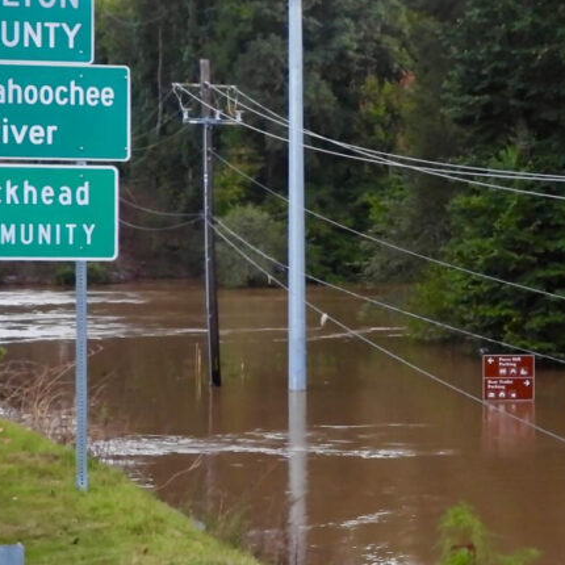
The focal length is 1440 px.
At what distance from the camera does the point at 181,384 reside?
36.5 metres

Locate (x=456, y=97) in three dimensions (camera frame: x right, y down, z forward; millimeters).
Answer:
(5007, -5308, 41487)

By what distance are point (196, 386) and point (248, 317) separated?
22575 mm

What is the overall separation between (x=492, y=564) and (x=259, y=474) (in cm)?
1301

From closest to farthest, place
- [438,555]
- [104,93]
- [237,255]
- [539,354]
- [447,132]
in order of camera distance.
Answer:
1. [104,93]
2. [438,555]
3. [539,354]
4. [447,132]
5. [237,255]

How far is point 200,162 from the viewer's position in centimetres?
8031

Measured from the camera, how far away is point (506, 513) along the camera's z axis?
69.7 ft

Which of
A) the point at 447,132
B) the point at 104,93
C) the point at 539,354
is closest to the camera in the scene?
the point at 104,93

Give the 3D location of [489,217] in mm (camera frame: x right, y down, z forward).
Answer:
(5787, -1821, 40228)

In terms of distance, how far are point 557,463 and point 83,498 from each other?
16.2 m

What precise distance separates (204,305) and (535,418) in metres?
34.7

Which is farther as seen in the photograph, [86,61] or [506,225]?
[506,225]

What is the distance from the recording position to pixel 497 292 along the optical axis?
132 feet

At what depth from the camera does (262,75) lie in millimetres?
73879

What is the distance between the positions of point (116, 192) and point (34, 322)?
42856 millimetres

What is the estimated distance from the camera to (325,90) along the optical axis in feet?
240

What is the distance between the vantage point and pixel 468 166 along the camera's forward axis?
41.3 m

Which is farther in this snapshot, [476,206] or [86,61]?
[476,206]

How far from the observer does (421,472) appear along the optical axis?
2460cm

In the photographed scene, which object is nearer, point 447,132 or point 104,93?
point 104,93

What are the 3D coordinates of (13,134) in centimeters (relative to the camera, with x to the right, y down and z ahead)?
(-195, -108, 1065)

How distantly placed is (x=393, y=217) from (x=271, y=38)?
85.8 feet

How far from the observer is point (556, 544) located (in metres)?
19.2
